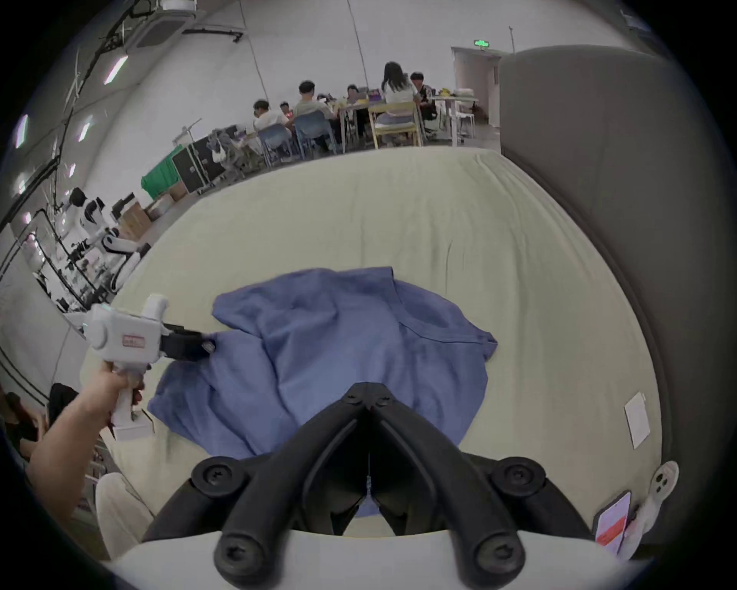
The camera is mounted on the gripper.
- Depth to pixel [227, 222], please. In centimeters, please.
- 67.7 cm
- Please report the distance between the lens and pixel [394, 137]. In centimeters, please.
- 259.6 cm
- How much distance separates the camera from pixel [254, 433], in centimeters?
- 17.6 cm
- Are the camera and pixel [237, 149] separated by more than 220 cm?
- yes
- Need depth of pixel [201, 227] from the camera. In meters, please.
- 0.745 m
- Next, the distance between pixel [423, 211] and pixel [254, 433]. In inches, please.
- 20.1 in
